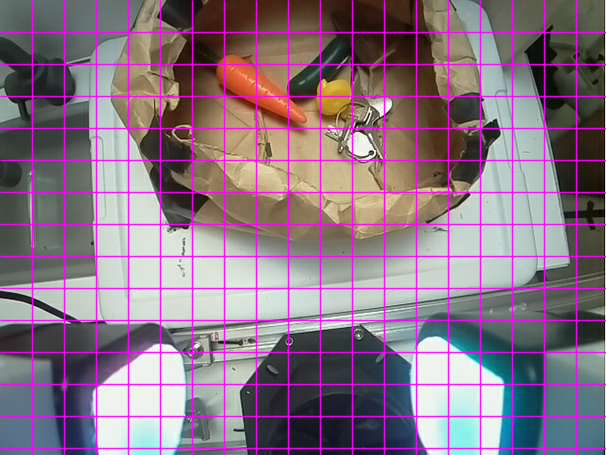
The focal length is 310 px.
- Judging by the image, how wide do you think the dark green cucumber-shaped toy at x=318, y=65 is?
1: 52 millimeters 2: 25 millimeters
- 2
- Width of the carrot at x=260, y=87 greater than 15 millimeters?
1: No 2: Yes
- 2
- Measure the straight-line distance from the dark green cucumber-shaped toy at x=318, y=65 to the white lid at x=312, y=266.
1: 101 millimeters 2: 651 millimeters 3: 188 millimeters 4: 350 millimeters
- 3
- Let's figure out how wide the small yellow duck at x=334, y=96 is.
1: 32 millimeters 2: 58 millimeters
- 1
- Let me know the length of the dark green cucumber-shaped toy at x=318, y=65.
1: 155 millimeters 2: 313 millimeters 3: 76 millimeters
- 3
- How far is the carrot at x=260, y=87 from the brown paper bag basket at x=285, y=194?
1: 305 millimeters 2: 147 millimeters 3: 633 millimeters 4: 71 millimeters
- 2
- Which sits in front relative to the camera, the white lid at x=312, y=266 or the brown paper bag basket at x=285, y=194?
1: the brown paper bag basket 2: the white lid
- 1
